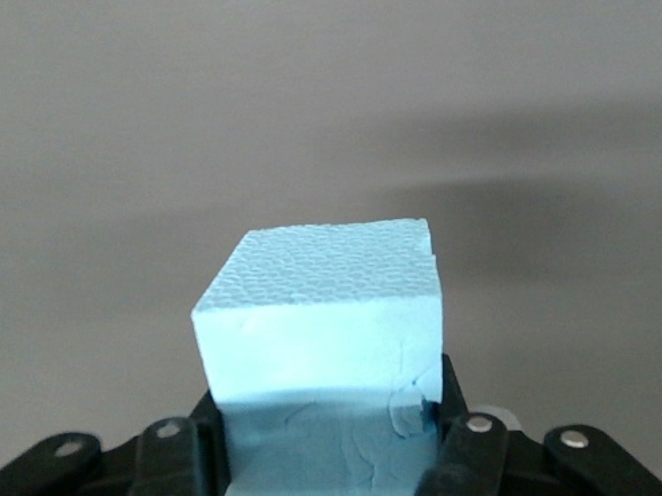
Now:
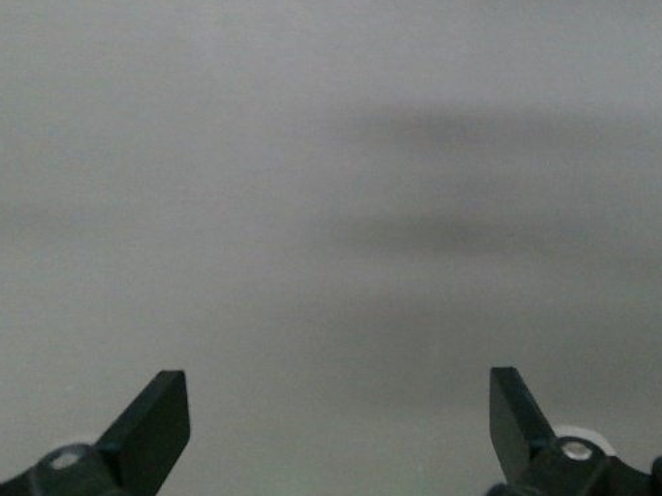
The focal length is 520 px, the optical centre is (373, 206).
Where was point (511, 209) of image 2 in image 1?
[554, 157]
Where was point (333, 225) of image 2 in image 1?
[311, 206]
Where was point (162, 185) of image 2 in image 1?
[86, 177]
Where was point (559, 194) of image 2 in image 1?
[622, 128]
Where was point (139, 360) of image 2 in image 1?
[100, 403]
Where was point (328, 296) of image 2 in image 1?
hidden
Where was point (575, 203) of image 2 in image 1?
[647, 139]
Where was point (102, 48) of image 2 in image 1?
out of view
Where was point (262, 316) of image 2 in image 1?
hidden
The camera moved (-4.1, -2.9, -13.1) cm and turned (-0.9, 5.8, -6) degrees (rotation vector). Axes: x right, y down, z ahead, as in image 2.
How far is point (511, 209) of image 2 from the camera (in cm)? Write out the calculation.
Same point in image 1: (554, 157)
Lens distortion: small
Corrected for the turn = (554, 157) rotated by (0.9, -5.8, 6) degrees = (501, 166)
Parallax in y = 166 − 209 = -43 px
Pixels from centre = 166 − 206 = -40 px
Depth = (focal length × move down − pixels from centre × move ahead) ÷ parallax = (520 × (-2.9) − (-40) × (-13.1)) ÷ (-43) = (-1508 − 524) ÷ (-43) = -2032 ÷ (-43) = 47.3 cm
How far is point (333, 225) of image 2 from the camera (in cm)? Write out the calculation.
Same point in image 1: (311, 206)
Lens distortion: small
Corrected for the turn = (311, 206) rotated by (0.9, -5.8, 6) degrees = (258, 188)
Parallax in x = 258 − 333 = -75 px
Pixels from centre = 258 − 373 = -115 px
Depth = (focal length × move right − pixels from centre × move ahead) ÷ parallax = (520 × (-4.1) − (-115) × (-13.1)) ÷ (-75) = (-2132 − 1506.5) ÷ (-75) = -3638.5 ÷ (-75) = 48.5 cm
